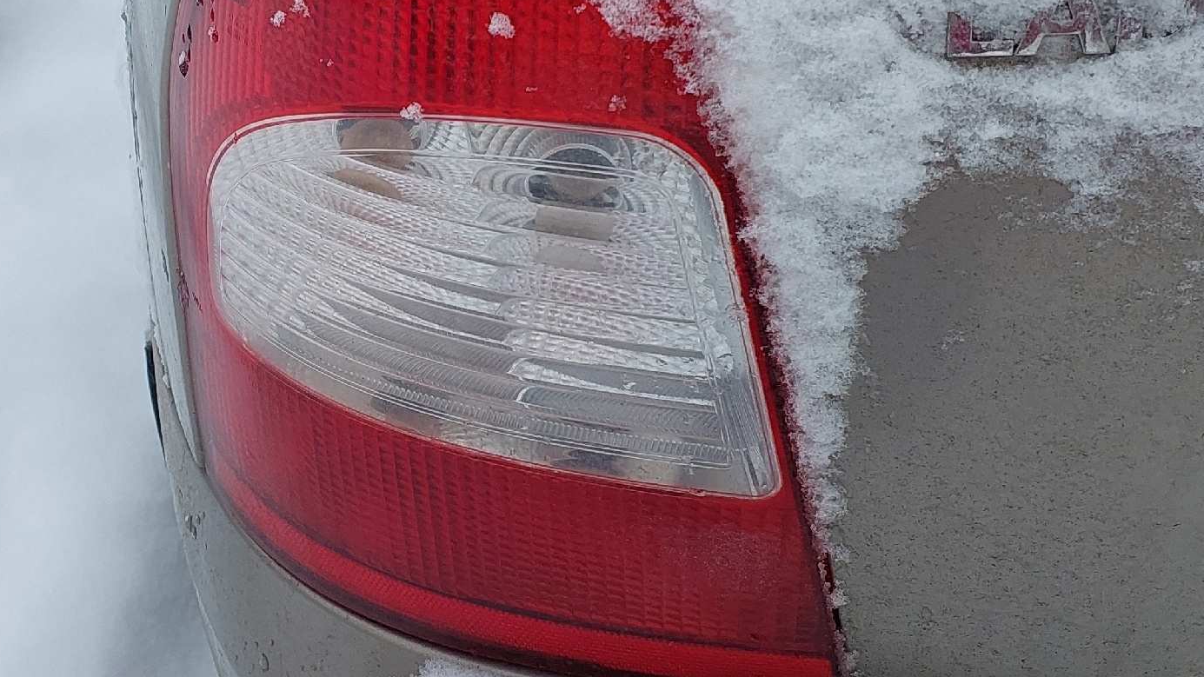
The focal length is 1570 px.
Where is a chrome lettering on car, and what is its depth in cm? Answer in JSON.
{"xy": [1087, 22], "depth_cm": 52.6}
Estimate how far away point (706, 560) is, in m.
0.641
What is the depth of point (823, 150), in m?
0.555
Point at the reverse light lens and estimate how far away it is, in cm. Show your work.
Pixel: (500, 291)
Opposite edges: (210, 189), (762, 398)
Apparent size = √((762 − 210)² + (398 − 189)²) = 590 px
Actual size ≈ 23.1 cm
Distance = focal length × actual size / apparent size = 1570 × 23.1 / 590 = 61.5 cm
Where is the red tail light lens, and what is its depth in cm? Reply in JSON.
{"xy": [471, 249], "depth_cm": 60.5}
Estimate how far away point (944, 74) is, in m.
0.537
